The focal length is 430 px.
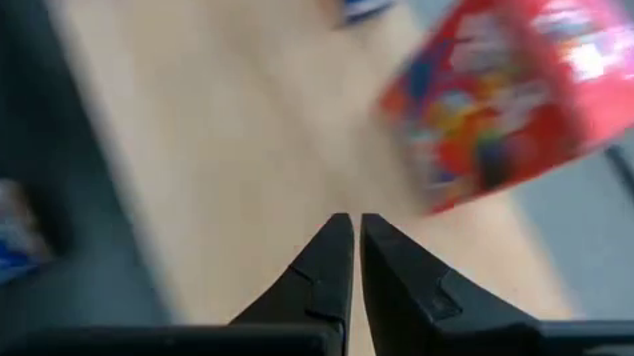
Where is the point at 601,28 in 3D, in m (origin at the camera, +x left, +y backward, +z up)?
(-0.097, -0.144, 0.051)

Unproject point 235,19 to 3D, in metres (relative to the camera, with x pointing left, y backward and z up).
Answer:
(0.047, -0.255, 0.093)

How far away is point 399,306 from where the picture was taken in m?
0.072

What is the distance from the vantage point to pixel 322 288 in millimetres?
69

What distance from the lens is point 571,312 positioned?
251 millimetres

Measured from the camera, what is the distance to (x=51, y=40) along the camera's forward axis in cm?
38.1

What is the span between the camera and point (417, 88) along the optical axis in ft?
0.692

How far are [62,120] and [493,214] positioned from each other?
0.342m

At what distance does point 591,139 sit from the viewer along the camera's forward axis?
135mm

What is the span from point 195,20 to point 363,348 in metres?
0.203

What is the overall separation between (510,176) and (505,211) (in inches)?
3.54

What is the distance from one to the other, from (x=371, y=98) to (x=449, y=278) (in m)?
0.196

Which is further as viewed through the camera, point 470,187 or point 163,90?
point 163,90

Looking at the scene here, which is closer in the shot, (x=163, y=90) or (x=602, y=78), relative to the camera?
(x=602, y=78)

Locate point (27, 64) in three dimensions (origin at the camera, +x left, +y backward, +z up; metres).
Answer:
(0.245, -0.373, 0.096)

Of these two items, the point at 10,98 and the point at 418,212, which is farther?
the point at 10,98

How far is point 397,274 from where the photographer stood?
0.243 feet

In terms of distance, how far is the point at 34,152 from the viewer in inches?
14.08

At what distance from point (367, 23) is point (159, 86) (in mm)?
129

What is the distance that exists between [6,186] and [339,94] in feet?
0.881

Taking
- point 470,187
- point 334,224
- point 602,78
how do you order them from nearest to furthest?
point 334,224 → point 602,78 → point 470,187

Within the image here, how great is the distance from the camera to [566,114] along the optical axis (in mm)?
140

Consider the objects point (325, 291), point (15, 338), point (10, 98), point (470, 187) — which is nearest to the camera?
point (325, 291)
